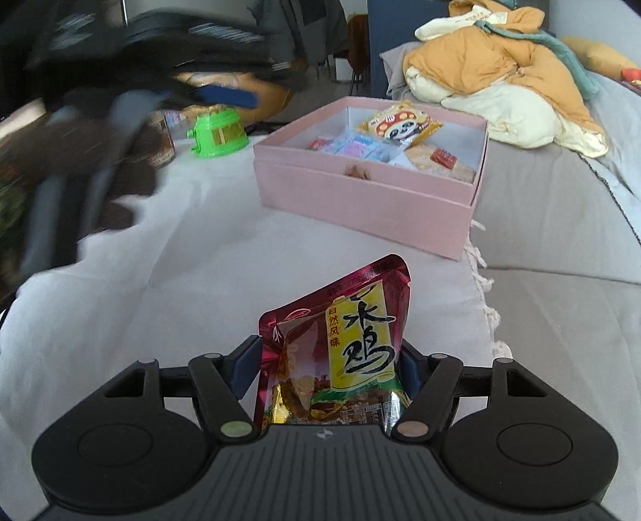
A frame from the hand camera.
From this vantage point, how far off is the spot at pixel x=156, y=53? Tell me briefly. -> Looks like 9cm.
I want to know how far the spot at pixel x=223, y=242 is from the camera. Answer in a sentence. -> The depth is 26cm.
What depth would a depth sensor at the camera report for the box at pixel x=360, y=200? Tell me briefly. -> 23cm or so.
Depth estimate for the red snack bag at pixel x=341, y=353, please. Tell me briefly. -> Maybe 11cm.
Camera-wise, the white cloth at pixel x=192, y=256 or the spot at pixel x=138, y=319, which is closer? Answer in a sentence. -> The spot at pixel x=138, y=319 is nearer.
